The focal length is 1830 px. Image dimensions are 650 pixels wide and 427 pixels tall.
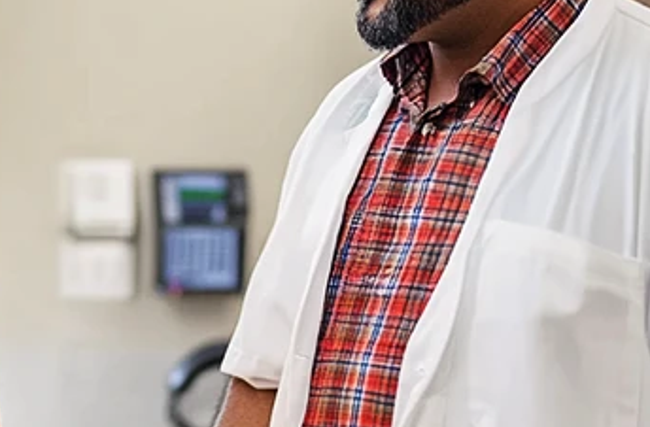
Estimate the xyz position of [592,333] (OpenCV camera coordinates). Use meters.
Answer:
(0.24, 0.11, 1.68)

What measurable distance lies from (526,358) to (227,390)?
1.70 feet

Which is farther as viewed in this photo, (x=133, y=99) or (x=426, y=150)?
(x=133, y=99)

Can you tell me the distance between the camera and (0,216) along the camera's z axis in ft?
10.6

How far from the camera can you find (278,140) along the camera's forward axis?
3.40 metres

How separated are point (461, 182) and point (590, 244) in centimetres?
18

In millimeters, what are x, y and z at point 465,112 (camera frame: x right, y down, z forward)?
(143, -103, 1878)

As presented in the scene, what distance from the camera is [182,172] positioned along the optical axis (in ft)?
10.9

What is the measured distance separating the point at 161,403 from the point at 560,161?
68.0 inches

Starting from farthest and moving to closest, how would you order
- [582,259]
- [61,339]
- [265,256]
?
[61,339] → [265,256] → [582,259]

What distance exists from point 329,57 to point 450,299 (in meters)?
1.73

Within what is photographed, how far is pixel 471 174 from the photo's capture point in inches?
71.8

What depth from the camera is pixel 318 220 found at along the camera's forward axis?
1.96 metres

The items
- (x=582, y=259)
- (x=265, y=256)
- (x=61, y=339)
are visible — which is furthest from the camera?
(x=61, y=339)

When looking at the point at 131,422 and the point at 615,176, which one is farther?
the point at 131,422

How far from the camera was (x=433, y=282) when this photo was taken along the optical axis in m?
1.79

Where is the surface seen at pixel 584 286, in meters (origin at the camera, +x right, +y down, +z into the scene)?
(0.23, 0.07, 1.68)

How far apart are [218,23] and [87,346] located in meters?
0.64

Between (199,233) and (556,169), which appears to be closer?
(556,169)

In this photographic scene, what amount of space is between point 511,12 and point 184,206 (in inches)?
60.0

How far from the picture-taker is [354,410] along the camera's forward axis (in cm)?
182

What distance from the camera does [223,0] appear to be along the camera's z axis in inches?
132

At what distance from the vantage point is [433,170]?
1.86 meters
